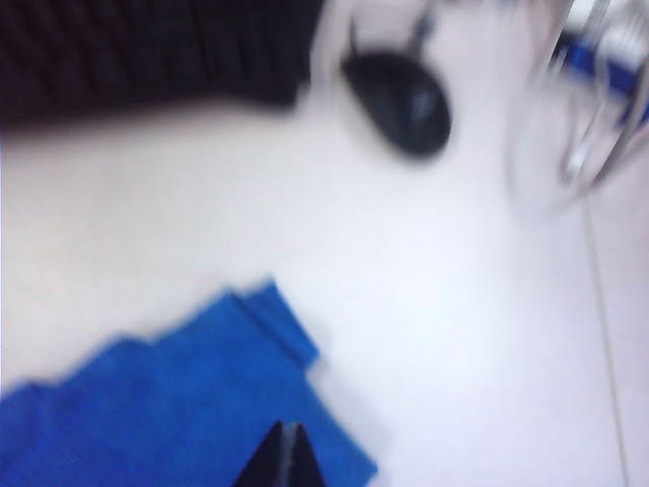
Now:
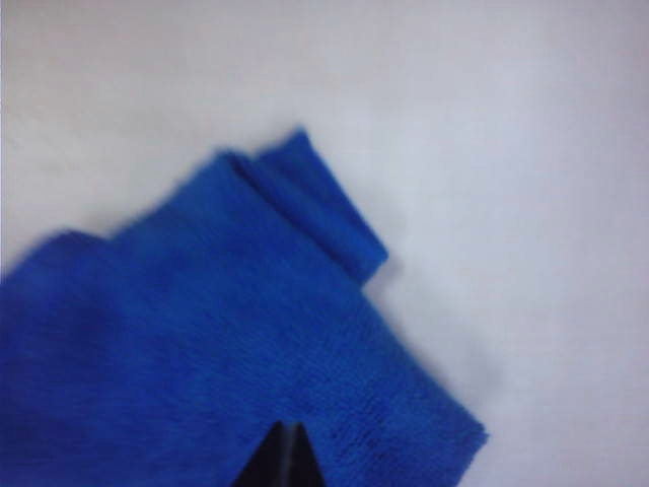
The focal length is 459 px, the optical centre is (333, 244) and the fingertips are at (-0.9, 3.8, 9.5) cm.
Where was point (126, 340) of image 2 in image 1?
[159, 399]
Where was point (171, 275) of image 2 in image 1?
[190, 358]
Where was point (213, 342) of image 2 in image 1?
[213, 401]
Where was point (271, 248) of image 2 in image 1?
[251, 343]
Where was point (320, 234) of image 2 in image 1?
[280, 338]
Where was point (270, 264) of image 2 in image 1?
[250, 353]
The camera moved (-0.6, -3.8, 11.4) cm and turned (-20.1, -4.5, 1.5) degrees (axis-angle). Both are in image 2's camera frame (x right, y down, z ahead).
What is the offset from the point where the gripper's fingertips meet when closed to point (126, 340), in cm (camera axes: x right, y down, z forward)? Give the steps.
Same point in image 1: (159, 399)
Lens distortion: small
Corrected for the turn = (159, 399) rotated by (20.1, 4.5, -1.5) degrees = (209, 234)
Parallax in y = 234 - 340 = -106 px
Pixels from centre = 234 - 244 = -10 px
Depth = (focal length · move down - pixels from centre · move ahead) / parallax = (459 · (-3.8) - (-10) · 11.4) / (-106) = (-1744.2 - (-114)) / (-106) = -1630.2 / (-106) = 15.4 cm
Right of the camera = (x - centre x) · depth / focal length = (126 - 333) · 15.4 / 459 = -6.9 cm
Down from the camera = (y - centre y) · depth / focal length = (340 - 244) · 15.4 / 459 = 3.2 cm
Offset = (right, down, depth) - fingertips = (-6.9, 3.2, 15.4) - (-0.9, 3.8, 9.5) = (-6.0, -0.6, 5.9) cm
Would closing now pinch that exact spot? no
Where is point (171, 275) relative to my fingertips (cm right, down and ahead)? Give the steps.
Same point in image 1: (190, 358)
Lens distortion: small
Corrected for the turn = (190, 358) rotated by (20.1, 4.5, -1.5) degrees = (233, 197)
Parallax in y = 197 - 275 = -78 px
Pixels from centre = 197 - 244 = -47 px
Depth = (focal length · move down - pixels from centre · move ahead) / parallax = (459 · (-3.8) - (-47) · 11.4) / (-78) = (-1744.2 - (-535.8)) / (-78) = -1208.4 / (-78) = 15.5 cm
Right of the camera = (x - centre x) · depth / focal length = (171 - 333) · 15.5 / 459 = -5.5 cm
Down from the camera = (y - centre y) · depth / focal length = (275 - 244) · 15.5 / 459 = 1.0 cm
Offset = (right, down, depth) - fingertips = (-5.5, 1.0, 15.5) - (-0.9, 3.8, 9.5) = (-4.6, -2.8, 6.0) cm
Would closing now pinch that exact spot? no
